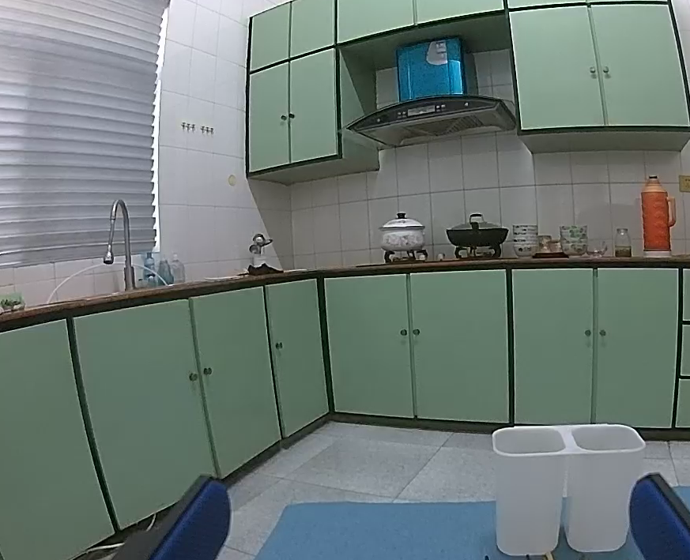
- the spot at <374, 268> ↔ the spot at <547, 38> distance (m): 1.4
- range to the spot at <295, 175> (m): 2.9
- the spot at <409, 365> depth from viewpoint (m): 2.2
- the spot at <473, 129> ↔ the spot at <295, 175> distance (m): 1.1
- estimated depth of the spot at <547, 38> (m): 1.9
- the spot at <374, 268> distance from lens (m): 2.3
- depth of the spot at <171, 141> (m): 2.3
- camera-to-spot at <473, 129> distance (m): 2.5
